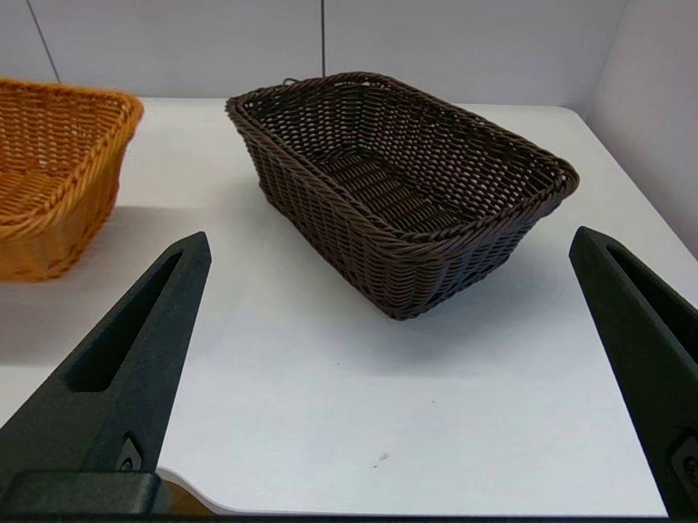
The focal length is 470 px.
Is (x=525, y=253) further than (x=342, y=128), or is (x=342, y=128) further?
(x=342, y=128)

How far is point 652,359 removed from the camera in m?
0.089

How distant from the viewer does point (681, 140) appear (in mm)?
524

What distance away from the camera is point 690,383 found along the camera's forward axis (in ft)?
0.259

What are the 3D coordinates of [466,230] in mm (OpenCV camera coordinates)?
(77, -20, 310)

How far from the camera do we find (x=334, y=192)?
0.344m

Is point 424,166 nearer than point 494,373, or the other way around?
point 494,373

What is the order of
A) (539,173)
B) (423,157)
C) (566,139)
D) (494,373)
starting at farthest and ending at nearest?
(566,139), (423,157), (539,173), (494,373)

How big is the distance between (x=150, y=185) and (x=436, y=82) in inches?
17.70

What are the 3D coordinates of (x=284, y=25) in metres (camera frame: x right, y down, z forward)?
(-0.093, -0.340, 0.673)

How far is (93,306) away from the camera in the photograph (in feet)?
1.236

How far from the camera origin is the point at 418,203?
1.631 feet

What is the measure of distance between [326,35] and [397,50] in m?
0.106

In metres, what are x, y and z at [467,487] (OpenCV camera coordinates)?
(0.067, 0.129, 0.266)

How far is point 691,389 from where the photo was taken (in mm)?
78

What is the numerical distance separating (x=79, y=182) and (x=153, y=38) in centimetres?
44.5

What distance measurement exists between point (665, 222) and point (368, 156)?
12.93 inches

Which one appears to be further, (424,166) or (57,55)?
(57,55)

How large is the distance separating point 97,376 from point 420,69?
717 mm

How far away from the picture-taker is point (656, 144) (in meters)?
0.568

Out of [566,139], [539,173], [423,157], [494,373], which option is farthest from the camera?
[566,139]

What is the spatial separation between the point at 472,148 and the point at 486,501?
1.040 feet

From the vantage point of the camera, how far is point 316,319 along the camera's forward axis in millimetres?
370
